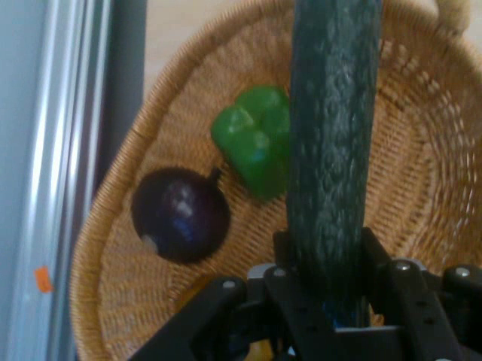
<question>Using screen coordinates where y increases downward, is the dy needed to move a cursor from the green bell pepper at (250, 131) to the dark purple onion positive or negative?</question>
<answer>positive</answer>
<question>After a top-bottom mirror of this image, would the cucumber sit in the left or right half?</question>
<answer>right</answer>
<question>Suppose the wrist-camera picture is spun 180 degrees. Of the cucumber or the dark purple onion, which ends up closer to the image's bottom?</question>
<answer>the cucumber</answer>
<question>If someone who confuses left with right were asked to point at the object on the left here, which would they point at, the cucumber or the green bell pepper at (250, 131)?</question>
<answer>the cucumber</answer>
<question>To shove the wicker basket at (424, 204) toward the middle of the image, which side of it do you press on, left or right?</question>
<answer>right</answer>
